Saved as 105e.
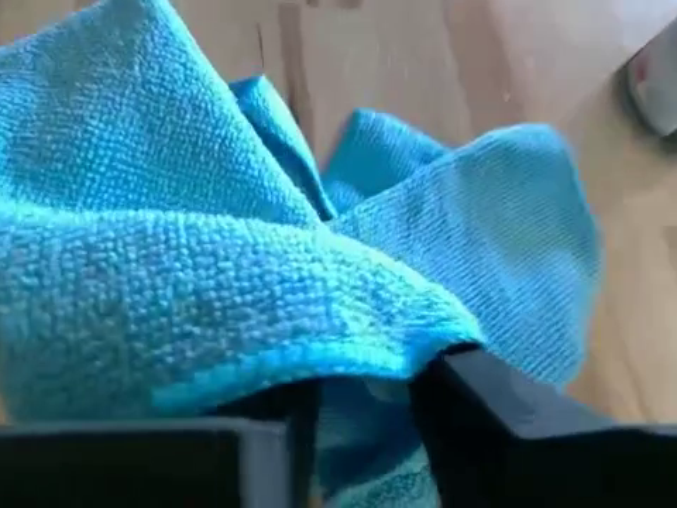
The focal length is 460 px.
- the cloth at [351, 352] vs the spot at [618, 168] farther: the spot at [618, 168]
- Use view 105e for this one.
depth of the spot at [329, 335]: 0.075 m
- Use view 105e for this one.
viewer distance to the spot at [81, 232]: 0.084 m
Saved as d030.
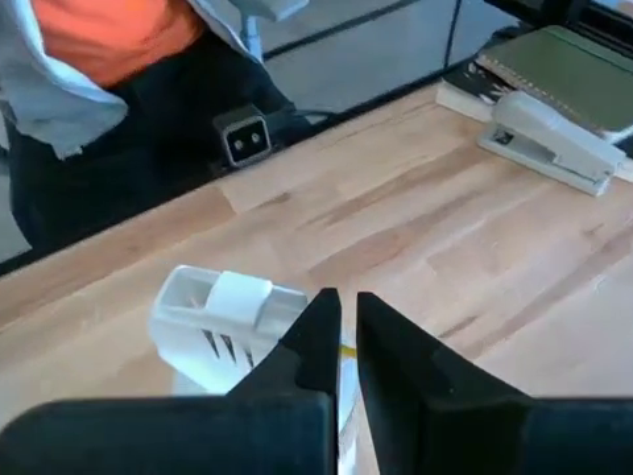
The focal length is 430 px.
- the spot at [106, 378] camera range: 0.321 m
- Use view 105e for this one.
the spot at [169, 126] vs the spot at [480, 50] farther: the spot at [480, 50]
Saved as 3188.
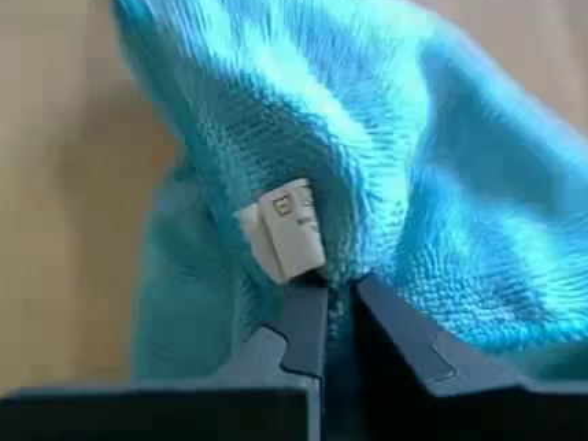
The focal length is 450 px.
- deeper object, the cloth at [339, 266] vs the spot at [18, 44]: the spot at [18, 44]
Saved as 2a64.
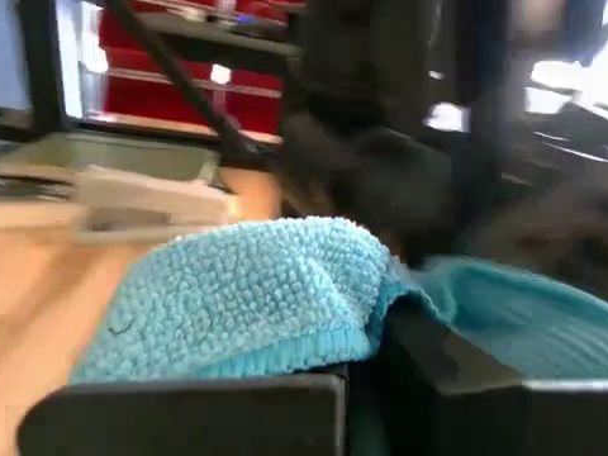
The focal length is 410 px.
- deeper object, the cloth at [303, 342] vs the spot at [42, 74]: the spot at [42, 74]
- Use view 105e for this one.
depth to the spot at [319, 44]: 0.217 m
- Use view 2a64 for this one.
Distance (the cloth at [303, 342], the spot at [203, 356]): 0.016 m
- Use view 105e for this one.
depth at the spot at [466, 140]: 0.214 m
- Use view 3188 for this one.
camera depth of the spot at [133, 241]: 0.132 m
